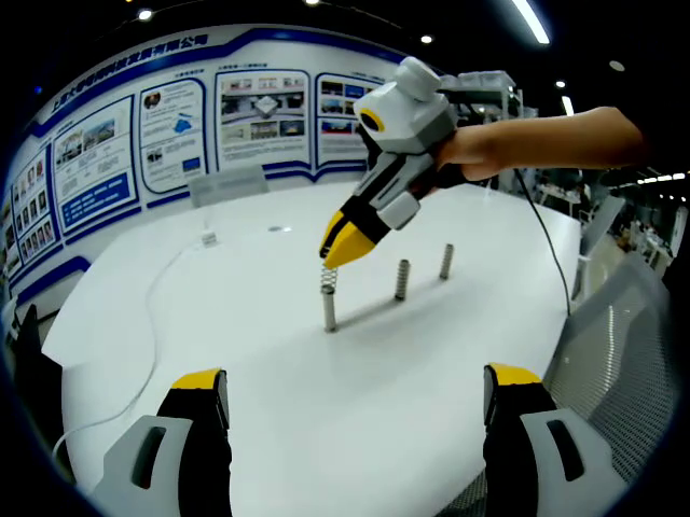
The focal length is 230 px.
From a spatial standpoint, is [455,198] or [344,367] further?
[455,198]

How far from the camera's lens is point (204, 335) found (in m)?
0.231

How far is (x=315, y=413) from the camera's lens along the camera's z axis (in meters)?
0.162

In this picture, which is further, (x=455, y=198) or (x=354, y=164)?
(x=354, y=164)

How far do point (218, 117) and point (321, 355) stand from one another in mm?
2201

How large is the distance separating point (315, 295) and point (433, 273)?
199 millimetres

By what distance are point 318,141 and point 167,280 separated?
2.198 m

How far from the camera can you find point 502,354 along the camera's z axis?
20.5cm

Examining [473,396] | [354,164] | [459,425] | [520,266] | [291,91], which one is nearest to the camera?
[459,425]

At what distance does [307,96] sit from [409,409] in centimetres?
249.4

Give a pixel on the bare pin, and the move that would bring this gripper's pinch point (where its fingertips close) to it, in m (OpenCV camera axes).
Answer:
[330, 313], offset (-0.026, -0.005, 0.125)

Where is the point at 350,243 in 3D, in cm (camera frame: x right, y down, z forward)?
(-0.1, -1.7, 19.3)

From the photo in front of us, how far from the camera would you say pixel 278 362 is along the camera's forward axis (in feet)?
0.689

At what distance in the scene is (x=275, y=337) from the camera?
24.0cm

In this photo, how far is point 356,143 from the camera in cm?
234.1

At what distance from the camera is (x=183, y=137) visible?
1.364 meters

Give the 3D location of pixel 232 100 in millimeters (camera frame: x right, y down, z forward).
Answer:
(-1078, -1474, 1459)

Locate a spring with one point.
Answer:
[328, 281]

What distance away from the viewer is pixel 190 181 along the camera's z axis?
2.738 feet
